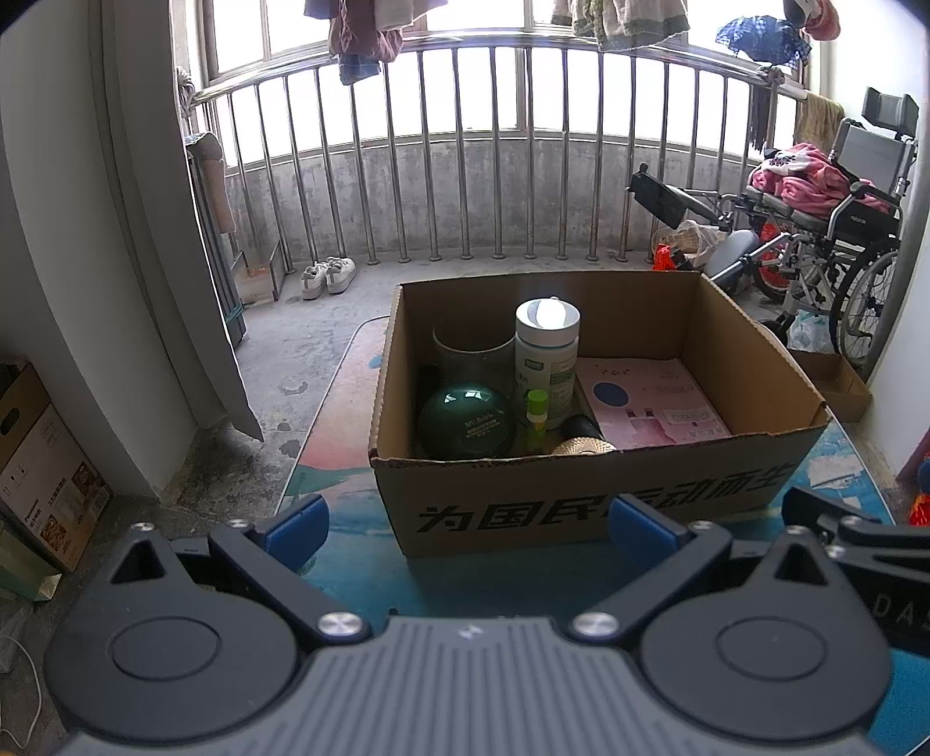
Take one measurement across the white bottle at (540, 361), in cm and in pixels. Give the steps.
Physical size: about 5.3 cm
Edge pixels: (515, 360), (575, 364)
Size in the image = sqrt((575 - 515)^2 + (364 - 360)^2) = 60 px
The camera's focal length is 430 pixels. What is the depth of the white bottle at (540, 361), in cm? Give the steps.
Distance from the camera = focal length * physical size / size in the image = 430 * 5.3 / 60 = 38.0 cm
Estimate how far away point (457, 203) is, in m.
1.89
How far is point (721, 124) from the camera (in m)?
1.49
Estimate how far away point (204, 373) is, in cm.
101.4
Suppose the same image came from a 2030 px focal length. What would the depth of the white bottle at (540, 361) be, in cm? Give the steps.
Distance from the camera = focal length * physical size / size in the image = 2030 * 5.3 / 60 = 179.3 cm
